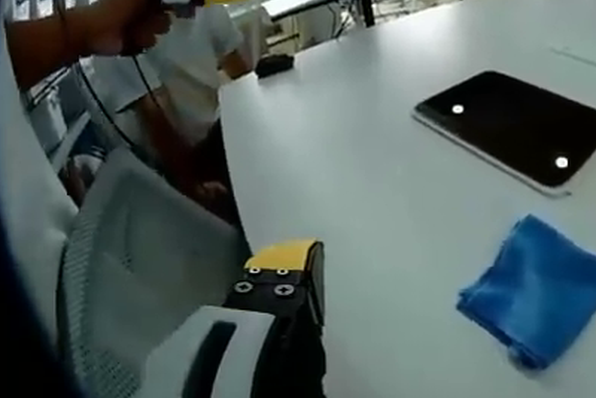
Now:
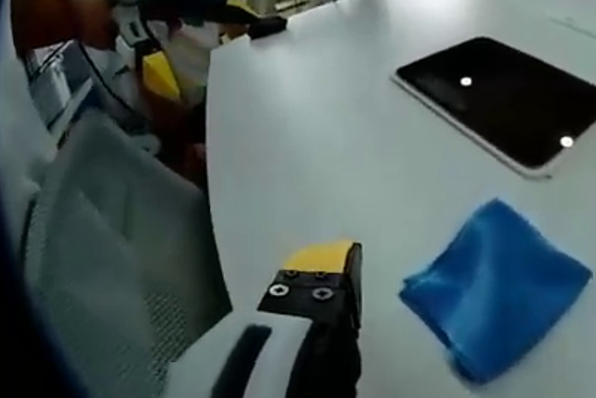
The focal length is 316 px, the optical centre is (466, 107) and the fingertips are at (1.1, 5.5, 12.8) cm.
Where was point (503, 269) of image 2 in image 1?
[547, 276]
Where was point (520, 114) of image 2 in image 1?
[536, 140]
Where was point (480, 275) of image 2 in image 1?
[528, 282]
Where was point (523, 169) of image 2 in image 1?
[545, 188]
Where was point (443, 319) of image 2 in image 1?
[501, 324]
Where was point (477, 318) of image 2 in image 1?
[531, 318]
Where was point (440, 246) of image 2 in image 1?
[486, 261]
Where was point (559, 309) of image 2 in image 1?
[595, 304]
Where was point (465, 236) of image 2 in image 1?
[508, 250]
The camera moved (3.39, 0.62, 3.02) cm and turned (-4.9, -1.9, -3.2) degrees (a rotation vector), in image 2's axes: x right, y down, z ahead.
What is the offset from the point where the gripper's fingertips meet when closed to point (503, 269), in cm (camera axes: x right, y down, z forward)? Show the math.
Match in image 1: (547, 276)
Lens distortion: too large to triangulate
Depth by eye ≈ 17.0 cm
Right of the camera ≈ 2.2 cm
Down from the camera ≈ 9.7 cm
Offset = (right, down, depth) - fingertips = (2.2, 9.7, 17.0) - (1.1, 5.5, 12.8) = (1.1, 4.2, 4.2) cm
Between the fingers? no
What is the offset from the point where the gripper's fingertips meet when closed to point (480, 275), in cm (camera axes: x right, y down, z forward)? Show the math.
Match in image 1: (528, 282)
Lens distortion: too large to triangulate
Depth by eye ≈ 16.9 cm
Right of the camera ≈ 0.8 cm
Down from the camera ≈ 10.0 cm
Offset = (right, down, depth) - fingertips = (0.8, 10.0, 16.9) - (1.1, 5.5, 12.8) = (-0.3, 4.5, 4.1) cm
Between the fingers? no
